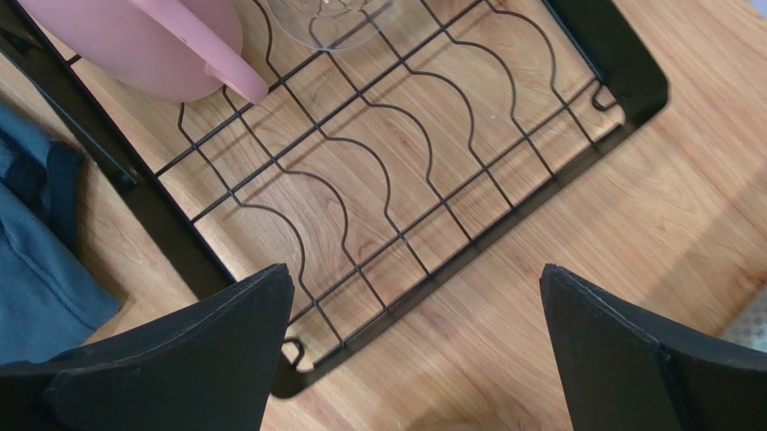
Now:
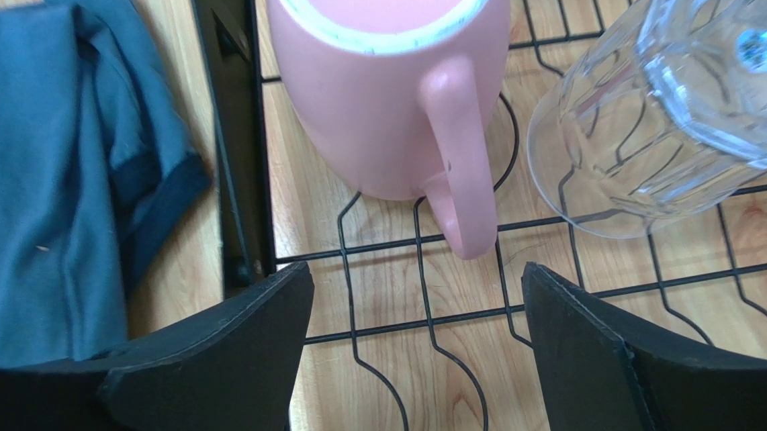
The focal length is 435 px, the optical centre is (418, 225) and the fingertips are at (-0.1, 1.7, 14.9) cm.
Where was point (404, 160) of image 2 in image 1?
[179, 58]
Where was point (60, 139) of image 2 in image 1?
out of view
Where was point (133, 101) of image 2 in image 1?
out of view
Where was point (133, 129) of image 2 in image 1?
out of view
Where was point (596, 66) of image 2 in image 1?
out of view
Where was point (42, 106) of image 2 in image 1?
out of view
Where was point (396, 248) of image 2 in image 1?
[230, 127]
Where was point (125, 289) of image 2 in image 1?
[71, 250]
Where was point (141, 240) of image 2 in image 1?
[60, 216]
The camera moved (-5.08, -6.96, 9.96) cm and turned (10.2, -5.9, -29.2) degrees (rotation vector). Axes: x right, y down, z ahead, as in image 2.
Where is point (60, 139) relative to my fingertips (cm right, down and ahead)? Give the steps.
Match in image 1: out of view, so can't triangulate
Estimated depth ~ 19.8 cm
Right of the camera ~ -16.6 cm
Down from the camera ~ -4.0 cm
From the fingertips = (right, down, depth) - fingertips = (-16.6, -4.0, 19.8) - (-0.1, 1.7, 14.9) = (-16.5, -5.7, 4.9) cm
Between the fingers? no
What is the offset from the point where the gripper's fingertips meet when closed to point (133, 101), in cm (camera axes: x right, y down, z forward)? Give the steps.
Match in image 1: out of view, so can't triangulate
Estimated depth ~ 21.5 cm
Right of the camera ~ -14.3 cm
Down from the camera ~ -6.2 cm
From the fingertips = (right, down, depth) - fingertips = (-14.3, -6.2, 21.5) - (-0.1, 1.7, 14.9) = (-14.2, -7.9, 6.6) cm
Between the fingers? no
